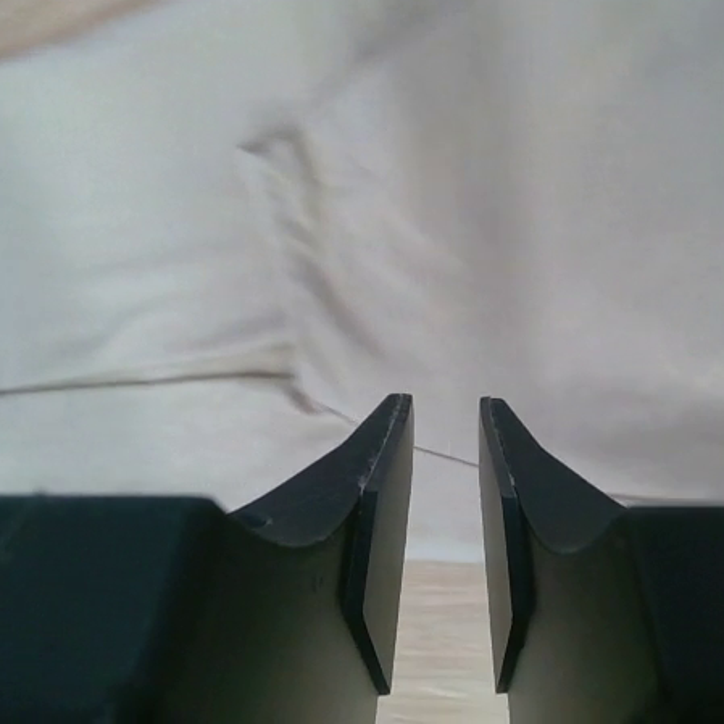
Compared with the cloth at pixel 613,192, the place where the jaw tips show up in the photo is lower.
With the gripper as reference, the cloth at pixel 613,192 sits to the right.
